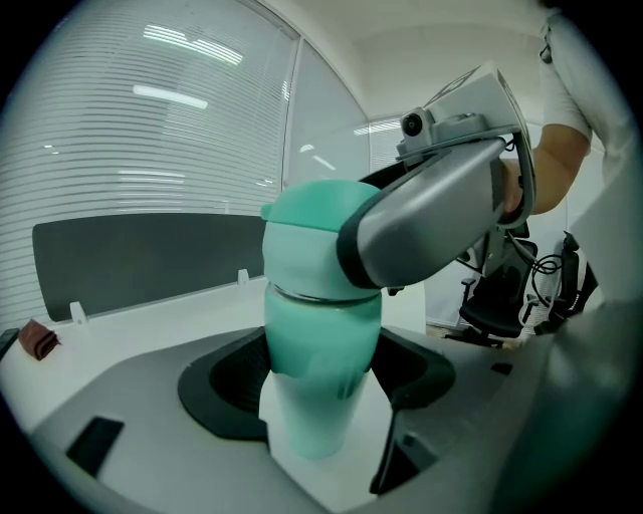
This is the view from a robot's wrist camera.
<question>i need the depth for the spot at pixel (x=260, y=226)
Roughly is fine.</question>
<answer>Roughly 0.57m.</answer>
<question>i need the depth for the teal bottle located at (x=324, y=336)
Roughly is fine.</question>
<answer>Roughly 0.06m.</answer>
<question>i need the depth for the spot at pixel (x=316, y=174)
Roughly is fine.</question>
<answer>Roughly 0.85m.</answer>
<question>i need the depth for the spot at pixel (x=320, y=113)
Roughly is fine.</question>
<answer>Roughly 0.79m.</answer>
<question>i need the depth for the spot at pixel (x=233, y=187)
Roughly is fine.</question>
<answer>Roughly 0.48m.</answer>
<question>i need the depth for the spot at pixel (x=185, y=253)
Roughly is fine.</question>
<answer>Roughly 0.36m.</answer>
